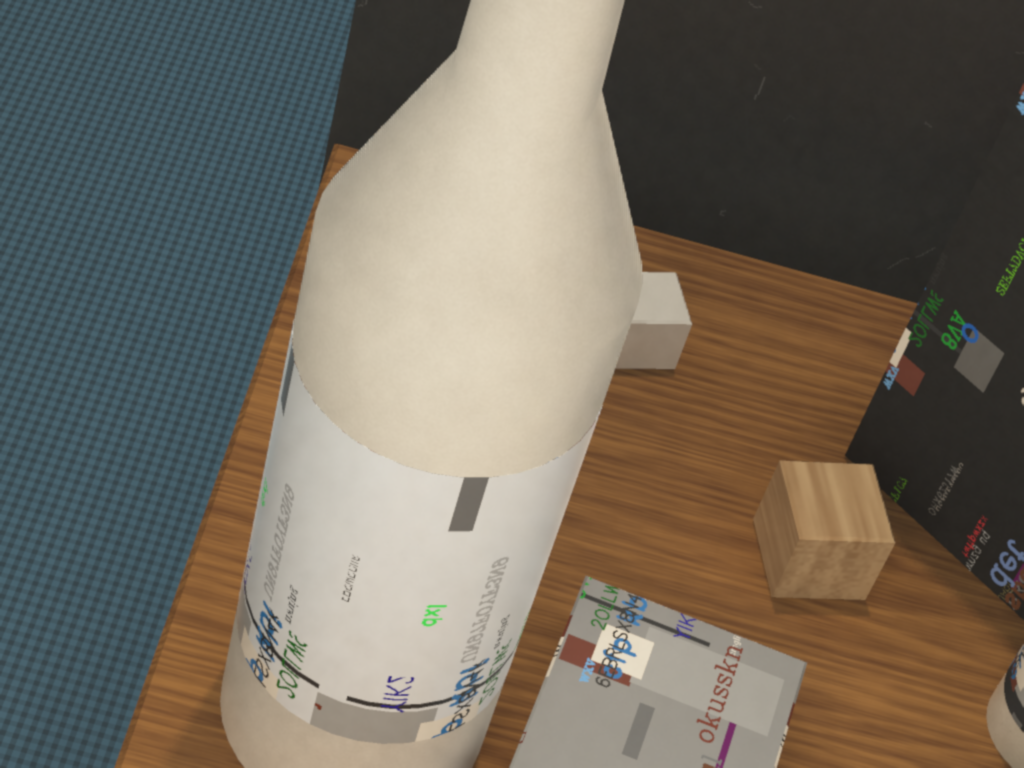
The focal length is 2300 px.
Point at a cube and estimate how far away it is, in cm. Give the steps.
Position in the image: (823, 530)
Edges: (822, 598), (825, 463)
Size in the image = √((825 - 822)² + (598 - 463)²) = 135 px
Real size ≈ 4.2 cm
Depth = focal length · real size / size in the image = 2300 · 4.2 / 135 = 71.6 cm
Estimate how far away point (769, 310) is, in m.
0.803
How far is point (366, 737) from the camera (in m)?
0.599
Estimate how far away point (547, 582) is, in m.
0.701
